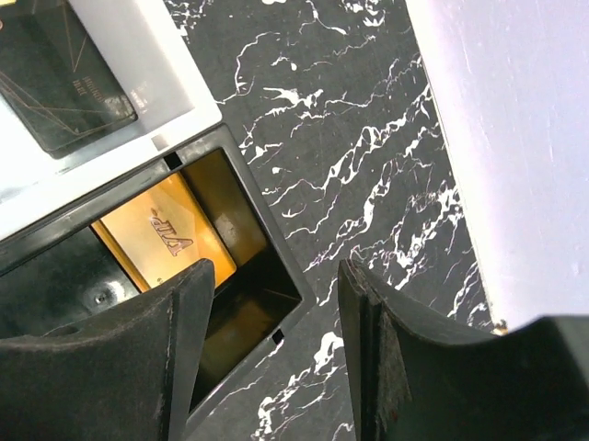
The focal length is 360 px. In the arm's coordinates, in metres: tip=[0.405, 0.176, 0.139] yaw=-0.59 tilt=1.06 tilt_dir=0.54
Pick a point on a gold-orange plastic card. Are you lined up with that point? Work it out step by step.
Gold-orange plastic card: pixel (161, 241)
Where the gripper would land, going straight down: (181, 253)
Error right in the image ≈ -0.013 m
Error up in the image ≈ 0.008 m
Image right, in the arm's axes = (cos(yaw), sin(yaw)) = (cos(-0.59), sin(-0.59)) = (0.831, -0.556)
Image up, in the arm's axes = (-sin(yaw), cos(yaw)) = (0.556, 0.831)
Move = error right × image right + error up × image up = -0.013 × (0.831, -0.556) + 0.008 × (0.556, 0.831) = (-0.006, 0.014) m
Target = tip + move = (0.405, 0.176) + (-0.006, 0.014) = (0.399, 0.190) m
Distance to move = √((-0.006)² + 0.014²) = 0.015 m
Lined up (within 0.02 m)? 0.015 < 0.02, so yes
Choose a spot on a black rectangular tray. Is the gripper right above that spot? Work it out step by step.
Black rectangular tray: pixel (265, 220)
Where the gripper would land, going straight down: (181, 253)
Error right in the image ≈ 0.024 m
Error up in the image ≈ 0.020 m
Image right, in the arm's axes = (cos(yaw), sin(yaw)) = (cos(-0.59), sin(-0.59)) = (0.831, -0.556)
Image up, in the arm's axes = (-sin(yaw), cos(yaw)) = (0.556, 0.831)
Move = error right × image right + error up × image up = 0.024 × (0.831, -0.556) + 0.020 × (0.556, 0.831) = (0.031, 0.003) m
Target = tip + move = (0.405, 0.176) + (0.031, 0.003) = (0.436, 0.179) m
Distance to move = √(0.031² + 0.003²) = 0.031 m
Lined up (within 0.02 m)? 0.031 ≥ 0.02, so no
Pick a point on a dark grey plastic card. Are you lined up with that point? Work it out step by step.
Dark grey plastic card: pixel (64, 87)
Where the gripper would land, going straight down: (181, 253)
Error right in the image ≈ -0.063 m
Error up in the image ≈ 0.094 m
Image right, in the arm's axes = (cos(yaw), sin(yaw)) = (cos(-0.59), sin(-0.59)) = (0.831, -0.556)
Image up, in the arm's axes = (-sin(yaw), cos(yaw)) = (0.556, 0.831)
Move = error right × image right + error up × image up = -0.063 × (0.831, -0.556) + 0.094 × (0.556, 0.831) = (0.000, 0.113) m
Target = tip + move = (0.405, 0.176) + (0.000, 0.113) = (0.405, 0.289) m
Distance to move = √(0.000² + 0.113²) = 0.113 m
Lined up (within 0.02 m)? 0.113 ≥ 0.02, so no
